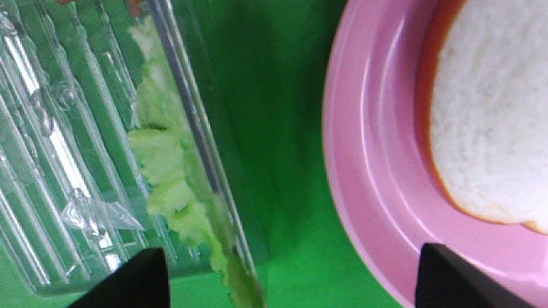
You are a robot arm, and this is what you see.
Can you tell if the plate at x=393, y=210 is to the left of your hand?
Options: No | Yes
No
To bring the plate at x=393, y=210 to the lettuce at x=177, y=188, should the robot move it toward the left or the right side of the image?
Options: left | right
left
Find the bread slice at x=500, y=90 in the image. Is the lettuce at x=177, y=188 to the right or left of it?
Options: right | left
left
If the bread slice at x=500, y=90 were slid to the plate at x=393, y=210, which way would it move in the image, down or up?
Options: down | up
down
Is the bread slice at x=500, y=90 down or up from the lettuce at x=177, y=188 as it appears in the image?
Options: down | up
up
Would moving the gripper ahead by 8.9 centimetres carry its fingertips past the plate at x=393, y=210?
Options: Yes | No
Yes
